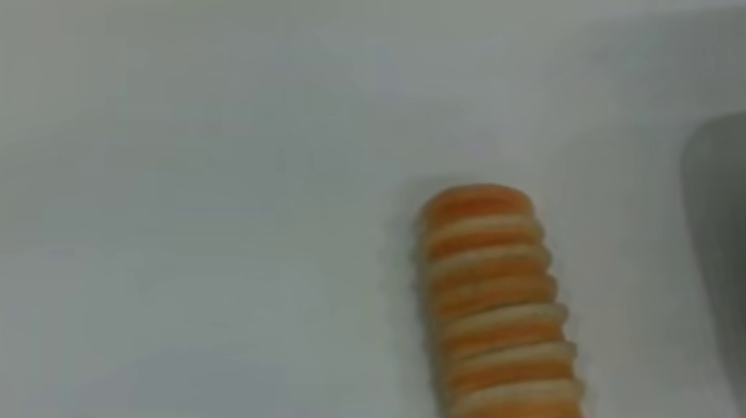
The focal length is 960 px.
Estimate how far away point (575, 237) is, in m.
0.506
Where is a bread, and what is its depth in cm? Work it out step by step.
Location: (497, 320)
Endpoints: (435, 350), (562, 323)
Size in pixels = √((562 − 435)² + (350 − 323)²) = 130 px
True size ≈ 6.0 cm
Depth = focal length × true size ÷ size in pixels = 960 × 6.0 ÷ 130 = 44.3 cm
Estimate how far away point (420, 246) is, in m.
0.482
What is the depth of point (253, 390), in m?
0.479
